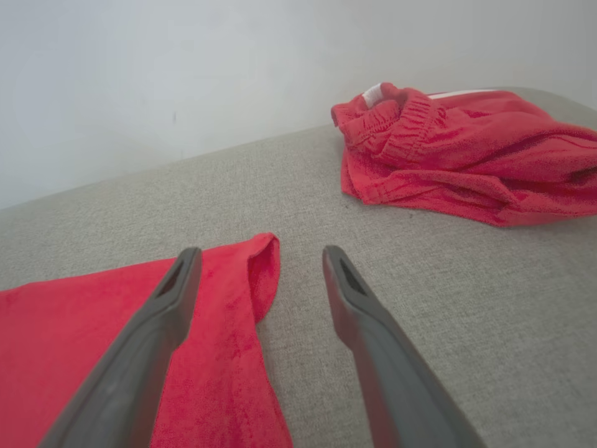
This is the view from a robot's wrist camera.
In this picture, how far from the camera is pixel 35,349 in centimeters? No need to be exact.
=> 15 cm.
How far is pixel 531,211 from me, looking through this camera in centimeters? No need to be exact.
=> 16 cm.
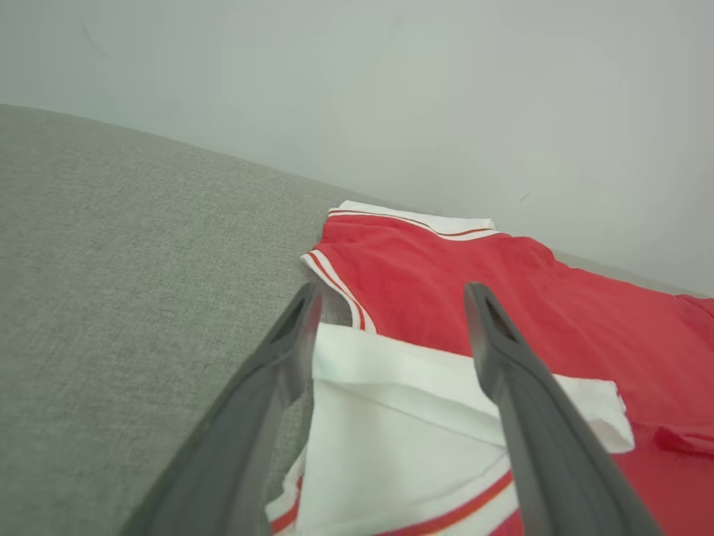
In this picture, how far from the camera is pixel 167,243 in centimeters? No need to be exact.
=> 19 cm.
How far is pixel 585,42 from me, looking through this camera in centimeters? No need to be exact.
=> 39 cm.
